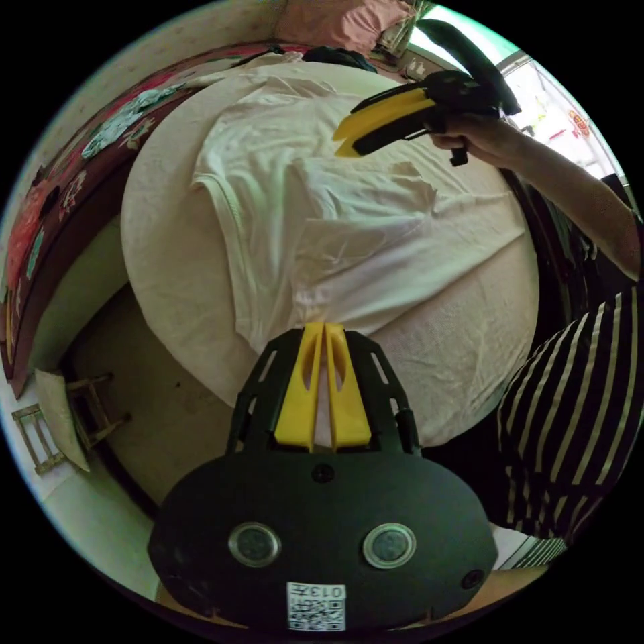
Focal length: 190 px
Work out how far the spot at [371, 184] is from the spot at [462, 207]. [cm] 21.3 cm
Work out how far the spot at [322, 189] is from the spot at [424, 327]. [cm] 21.7 cm
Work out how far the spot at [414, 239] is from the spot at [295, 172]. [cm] 18.1 cm
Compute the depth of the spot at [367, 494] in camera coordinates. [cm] 3.9 cm
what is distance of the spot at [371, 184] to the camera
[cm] 21.6 cm
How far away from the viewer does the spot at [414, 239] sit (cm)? 22.7 cm
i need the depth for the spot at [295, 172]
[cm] 18.9 cm
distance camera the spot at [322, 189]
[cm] 19.6 cm
